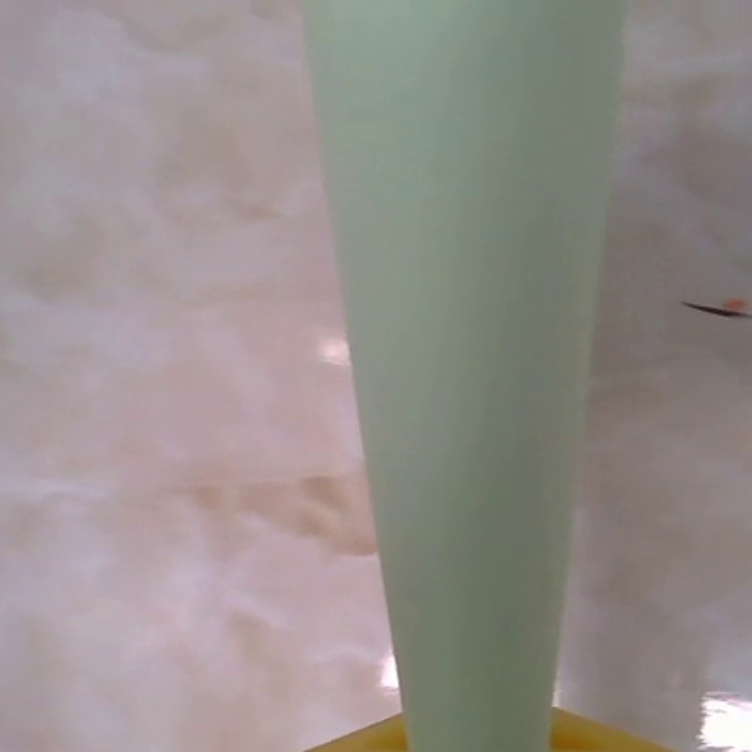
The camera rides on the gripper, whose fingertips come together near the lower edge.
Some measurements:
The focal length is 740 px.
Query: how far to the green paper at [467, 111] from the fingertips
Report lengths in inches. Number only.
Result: 2.9
